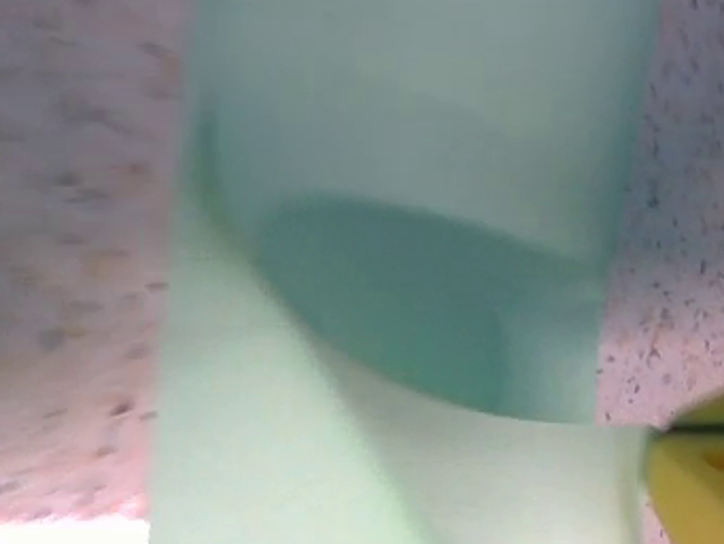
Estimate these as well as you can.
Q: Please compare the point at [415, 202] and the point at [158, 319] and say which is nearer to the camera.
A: The point at [158, 319]
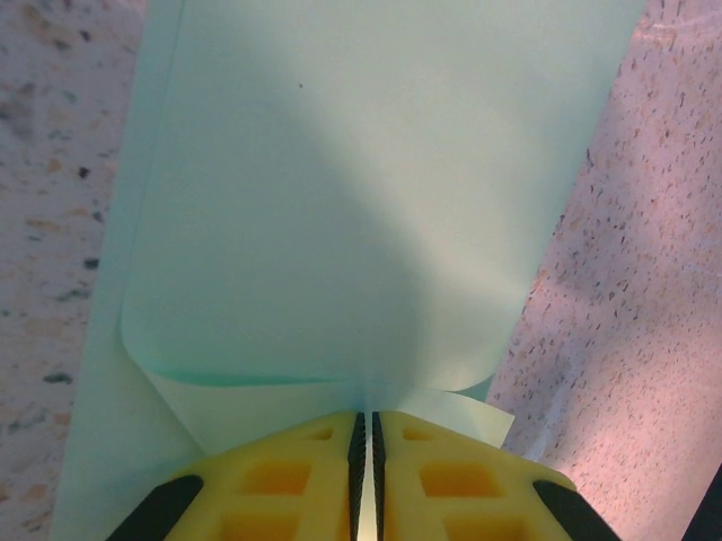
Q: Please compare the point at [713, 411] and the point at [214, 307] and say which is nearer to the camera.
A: The point at [214, 307]
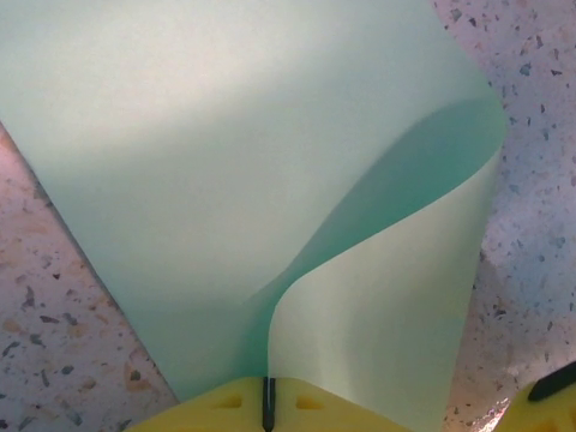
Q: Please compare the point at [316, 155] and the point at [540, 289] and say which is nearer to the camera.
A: The point at [316, 155]
